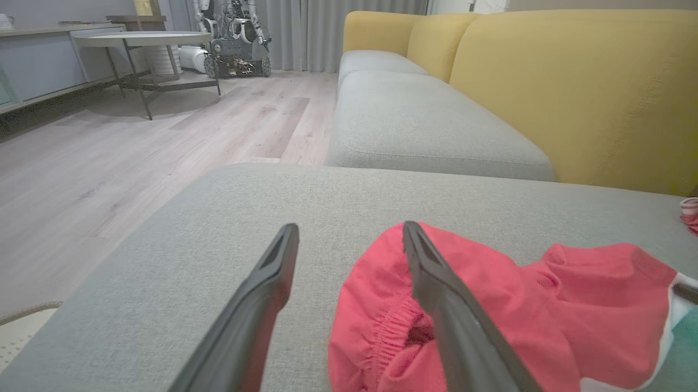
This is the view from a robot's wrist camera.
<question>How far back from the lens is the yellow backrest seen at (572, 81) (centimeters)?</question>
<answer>66.3</answer>
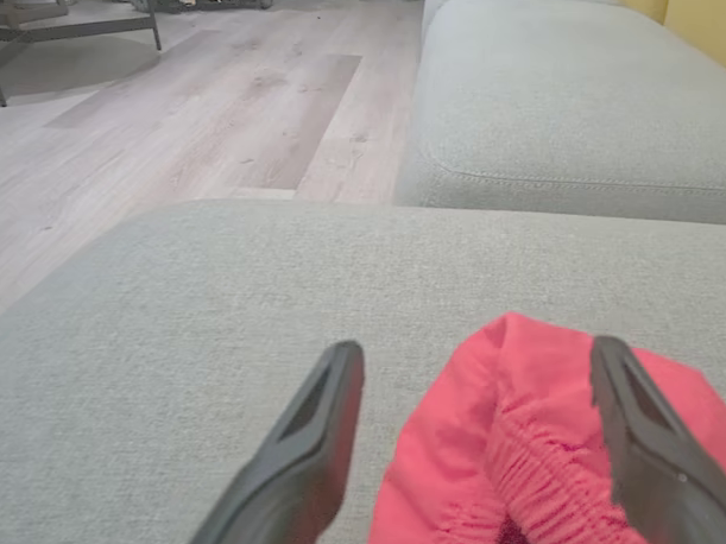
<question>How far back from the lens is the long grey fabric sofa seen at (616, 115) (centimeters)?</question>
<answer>67.7</answer>
